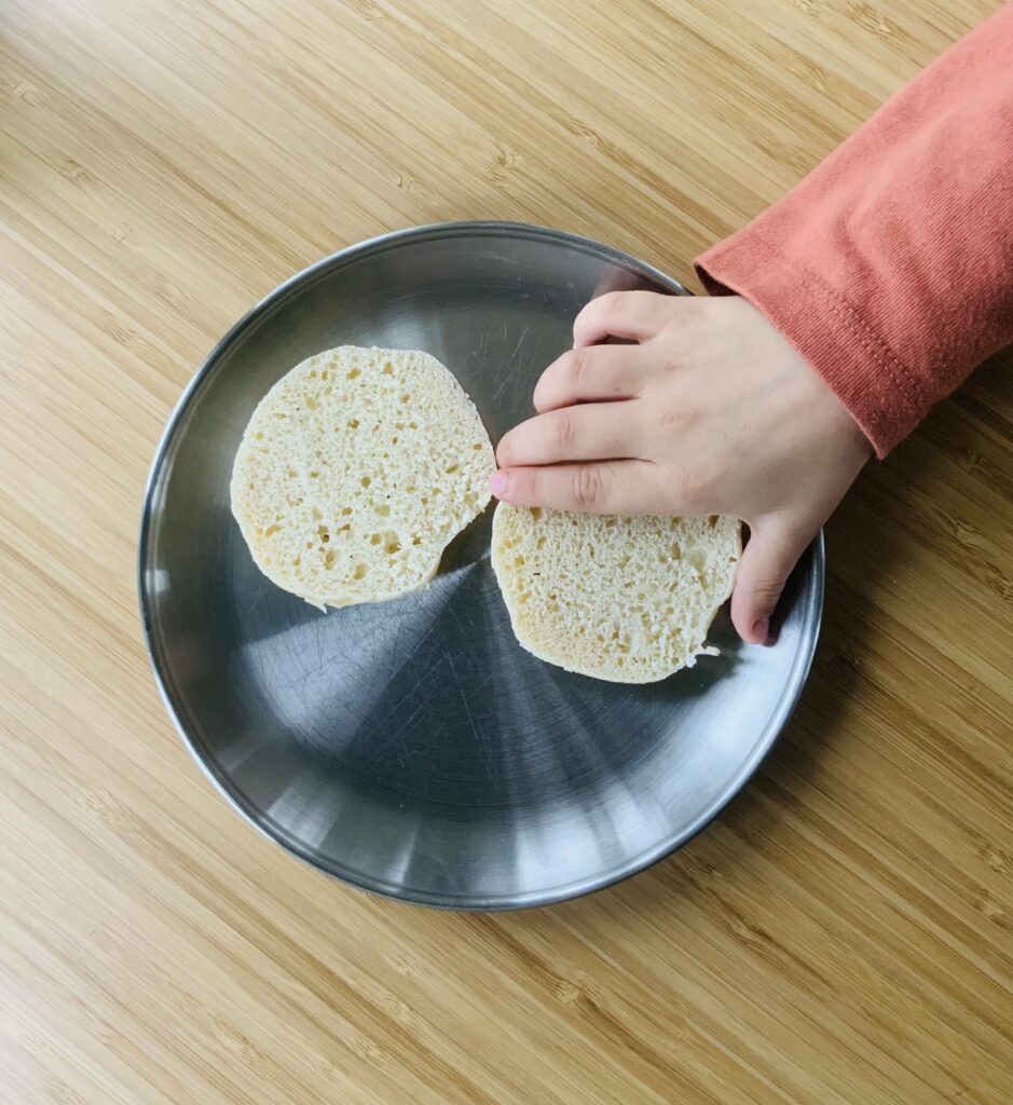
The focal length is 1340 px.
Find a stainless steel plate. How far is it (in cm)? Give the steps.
Pixel: (443, 659)
Opposite edges: (288, 284), (553, 898)
Apparent size = √((553 − 288)² + (898 − 284)²) = 669 px
True size ≈ 19.9 cm
Depth = focal length × true size / apparent size = 1340 × 19.9 / 669 = 39.9 cm
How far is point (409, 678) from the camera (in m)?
0.400
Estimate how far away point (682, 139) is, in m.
0.402
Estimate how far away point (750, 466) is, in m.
0.371
